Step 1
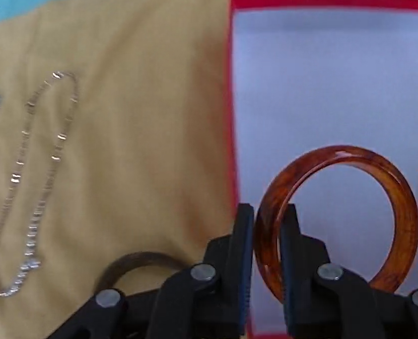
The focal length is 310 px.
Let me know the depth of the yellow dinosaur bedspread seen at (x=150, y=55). Depth: 22 centimeters.
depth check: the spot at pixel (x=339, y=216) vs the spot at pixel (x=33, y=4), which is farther It would be the spot at pixel (x=33, y=4).
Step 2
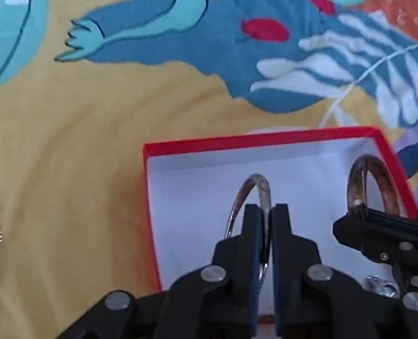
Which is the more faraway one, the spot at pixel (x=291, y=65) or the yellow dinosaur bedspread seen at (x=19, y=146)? The spot at pixel (x=291, y=65) sits farther back.
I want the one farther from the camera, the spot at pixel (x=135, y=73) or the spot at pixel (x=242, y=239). The spot at pixel (x=135, y=73) is farther.
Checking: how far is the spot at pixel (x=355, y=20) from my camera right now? The depth is 40 centimeters.
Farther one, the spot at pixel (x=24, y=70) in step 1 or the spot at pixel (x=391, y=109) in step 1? The more distant is the spot at pixel (x=24, y=70) in step 1.
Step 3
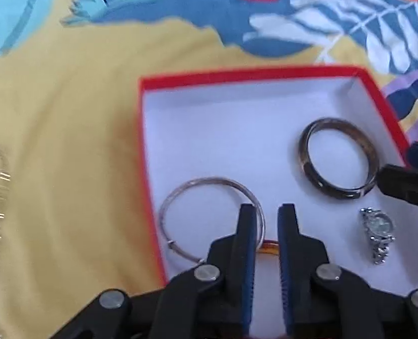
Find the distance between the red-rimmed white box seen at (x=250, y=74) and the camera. It's about 24 centimeters away.
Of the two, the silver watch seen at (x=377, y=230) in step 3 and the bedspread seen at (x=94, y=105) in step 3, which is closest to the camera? The silver watch is closer to the camera.
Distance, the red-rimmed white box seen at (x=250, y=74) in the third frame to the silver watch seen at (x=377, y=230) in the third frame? It's about 16 centimeters.
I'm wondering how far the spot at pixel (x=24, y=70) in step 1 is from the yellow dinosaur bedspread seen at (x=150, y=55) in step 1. Roughly 13 centimeters in a straight line.
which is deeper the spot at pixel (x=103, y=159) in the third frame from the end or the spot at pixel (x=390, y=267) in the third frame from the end The spot at pixel (x=103, y=159) in the third frame from the end, I'd say.
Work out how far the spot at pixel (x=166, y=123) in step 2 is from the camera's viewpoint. Somewhere near 26 centimeters.
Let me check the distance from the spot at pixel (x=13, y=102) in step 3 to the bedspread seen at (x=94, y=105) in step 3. ~9 centimeters
